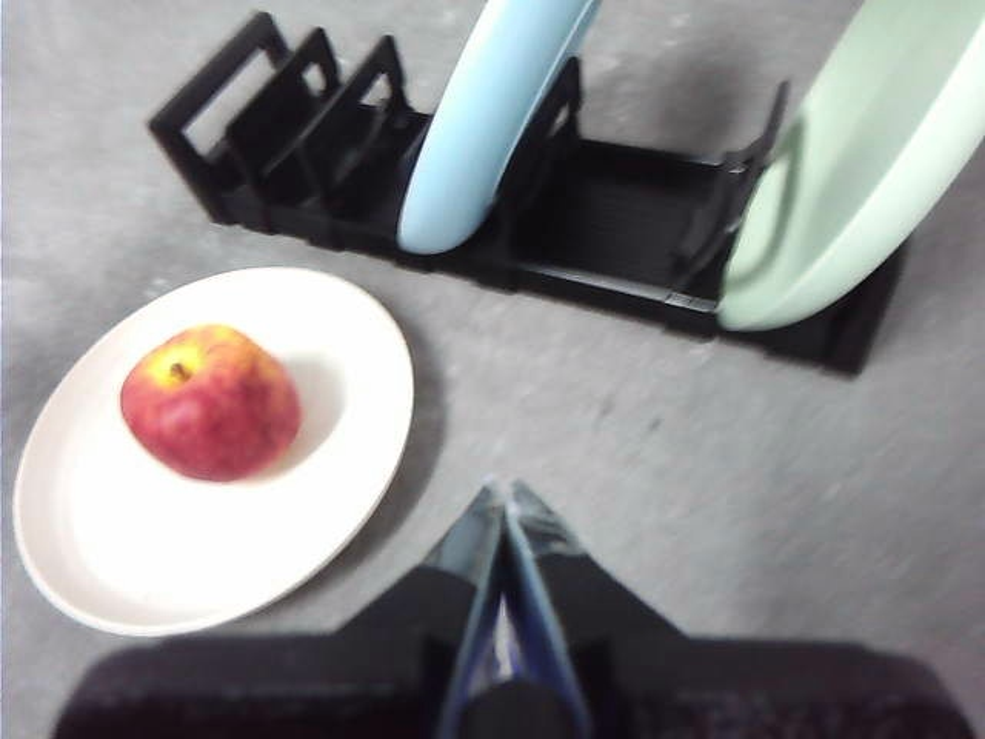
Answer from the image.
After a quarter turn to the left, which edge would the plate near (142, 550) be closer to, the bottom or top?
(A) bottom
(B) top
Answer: (A)
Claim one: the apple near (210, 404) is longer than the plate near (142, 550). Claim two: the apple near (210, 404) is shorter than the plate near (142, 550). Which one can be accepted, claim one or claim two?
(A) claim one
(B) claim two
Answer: (B)
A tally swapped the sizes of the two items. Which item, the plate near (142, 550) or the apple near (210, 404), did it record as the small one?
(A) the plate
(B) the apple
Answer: (A)
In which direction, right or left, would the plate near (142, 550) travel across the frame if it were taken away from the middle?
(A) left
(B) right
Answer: (A)
